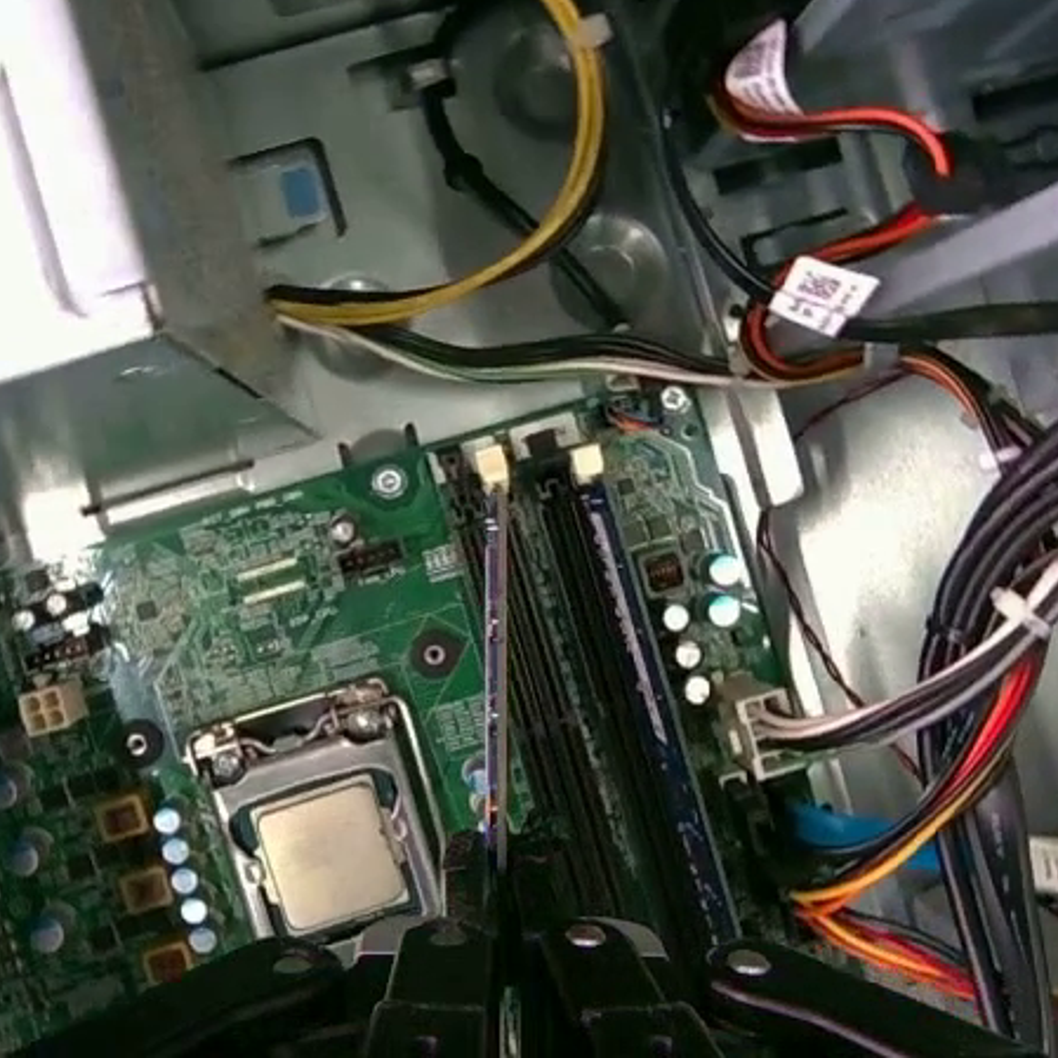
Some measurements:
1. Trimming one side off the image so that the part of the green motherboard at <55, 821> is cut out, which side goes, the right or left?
left
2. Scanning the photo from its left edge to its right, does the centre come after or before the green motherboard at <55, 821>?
after
